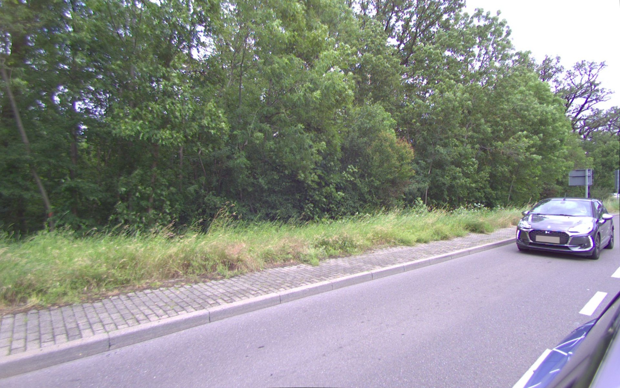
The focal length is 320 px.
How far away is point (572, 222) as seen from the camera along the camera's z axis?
25.7ft

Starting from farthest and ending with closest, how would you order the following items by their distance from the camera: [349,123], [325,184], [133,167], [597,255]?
1. [349,123]
2. [325,184]
3. [133,167]
4. [597,255]

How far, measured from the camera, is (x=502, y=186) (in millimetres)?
26373

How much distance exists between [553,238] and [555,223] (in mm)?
353

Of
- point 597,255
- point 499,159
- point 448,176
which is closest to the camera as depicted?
point 597,255

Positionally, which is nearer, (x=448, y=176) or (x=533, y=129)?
(x=448, y=176)

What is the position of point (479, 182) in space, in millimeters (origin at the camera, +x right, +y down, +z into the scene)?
(11444, -500, 21119)

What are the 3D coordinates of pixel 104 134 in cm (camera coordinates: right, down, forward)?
(-590, -158, 939)

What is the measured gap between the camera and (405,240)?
867 cm

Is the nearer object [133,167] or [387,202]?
[133,167]

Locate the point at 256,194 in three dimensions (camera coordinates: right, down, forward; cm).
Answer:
(-191, 15, 1249)

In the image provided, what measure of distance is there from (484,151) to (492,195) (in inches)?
148

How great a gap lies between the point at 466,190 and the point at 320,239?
22475mm

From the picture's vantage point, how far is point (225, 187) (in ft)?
47.9

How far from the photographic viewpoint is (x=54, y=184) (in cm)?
994

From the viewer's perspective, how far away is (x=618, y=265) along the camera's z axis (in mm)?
6886

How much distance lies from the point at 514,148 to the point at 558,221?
15542 mm

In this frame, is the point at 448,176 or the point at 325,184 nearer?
the point at 325,184

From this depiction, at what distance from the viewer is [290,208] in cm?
1335

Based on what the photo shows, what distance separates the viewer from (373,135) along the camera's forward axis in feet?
51.1

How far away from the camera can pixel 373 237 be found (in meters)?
8.16

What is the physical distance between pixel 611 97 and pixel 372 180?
5064 cm

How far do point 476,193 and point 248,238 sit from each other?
1944 cm
